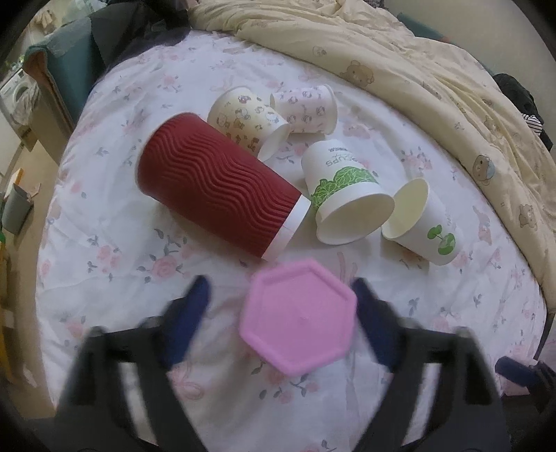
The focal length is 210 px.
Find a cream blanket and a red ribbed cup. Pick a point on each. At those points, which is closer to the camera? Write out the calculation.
Cream blanket: pixel (427, 79), depth ~ 30.8 cm
Red ribbed cup: pixel (191, 168), depth ~ 13.6 cm
Depths: 13.6 < 30.8
Answer: red ribbed cup
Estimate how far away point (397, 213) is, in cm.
19.1
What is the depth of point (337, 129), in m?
0.282
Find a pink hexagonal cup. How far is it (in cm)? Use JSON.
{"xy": [298, 316], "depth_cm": 8.2}
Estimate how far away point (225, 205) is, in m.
0.141
